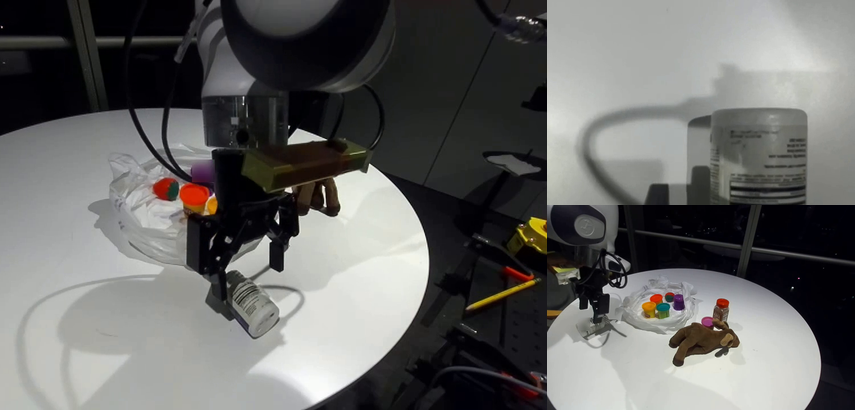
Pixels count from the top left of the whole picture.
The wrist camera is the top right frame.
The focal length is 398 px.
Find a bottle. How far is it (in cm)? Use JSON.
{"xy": [759, 162], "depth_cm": 17.7}
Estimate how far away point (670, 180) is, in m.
0.22
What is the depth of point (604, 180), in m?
0.21
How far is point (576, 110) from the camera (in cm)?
21.1
